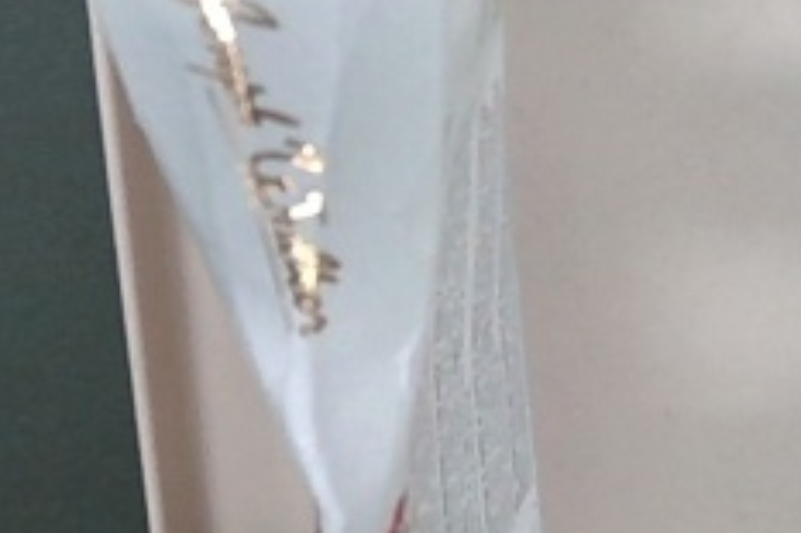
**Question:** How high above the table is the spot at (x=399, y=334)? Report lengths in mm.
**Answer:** roughly 122 millimetres

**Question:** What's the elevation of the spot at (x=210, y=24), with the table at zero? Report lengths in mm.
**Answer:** roughly 125 millimetres

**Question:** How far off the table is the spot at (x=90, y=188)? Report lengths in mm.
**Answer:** roughly 0 millimetres

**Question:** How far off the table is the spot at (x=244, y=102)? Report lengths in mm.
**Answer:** roughly 125 millimetres

